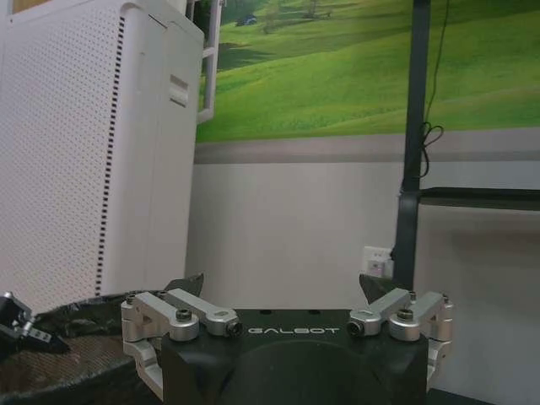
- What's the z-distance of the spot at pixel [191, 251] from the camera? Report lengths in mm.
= 1295
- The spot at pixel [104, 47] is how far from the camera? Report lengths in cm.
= 78.6
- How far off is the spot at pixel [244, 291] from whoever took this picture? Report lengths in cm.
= 118.0
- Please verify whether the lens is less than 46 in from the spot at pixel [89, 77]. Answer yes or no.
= Yes.
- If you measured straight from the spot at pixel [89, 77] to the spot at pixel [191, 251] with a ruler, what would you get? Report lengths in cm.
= 71.3
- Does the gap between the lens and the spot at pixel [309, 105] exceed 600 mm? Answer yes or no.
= Yes.
